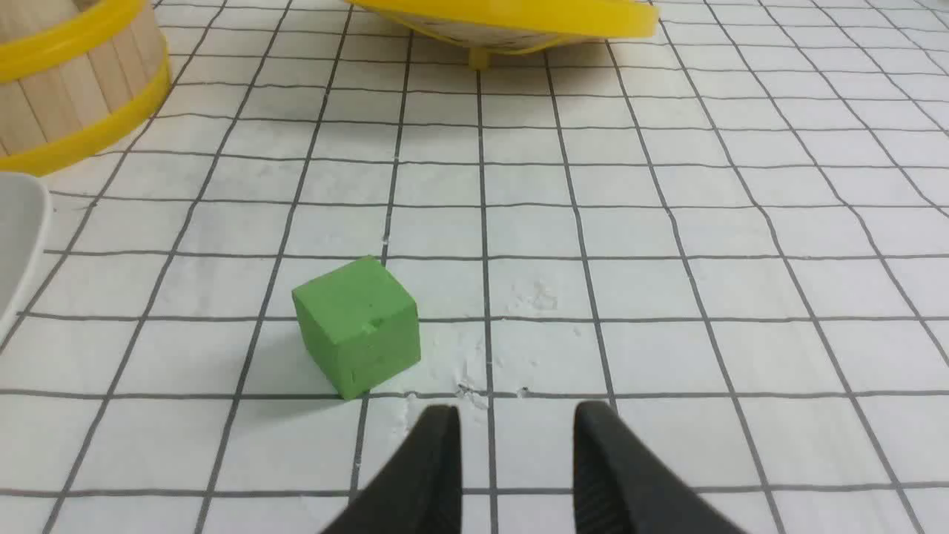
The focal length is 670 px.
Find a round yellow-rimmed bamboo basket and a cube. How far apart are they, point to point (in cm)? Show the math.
Round yellow-rimmed bamboo basket: pixel (84, 71), depth ≈ 35.7 cm
Cube: pixel (357, 310), depth ≈ 24.9 cm
Gap in the image plane ≈ 20.5 cm
Depth gap = 35.7 − 24.9 = 10.8 cm
Distance = √(gap in the image plane² + depth gap²) = √(20.5² + 10.8²) = 23.2 cm
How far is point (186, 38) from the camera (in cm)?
48.7
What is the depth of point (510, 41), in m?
0.409
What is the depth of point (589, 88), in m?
0.459
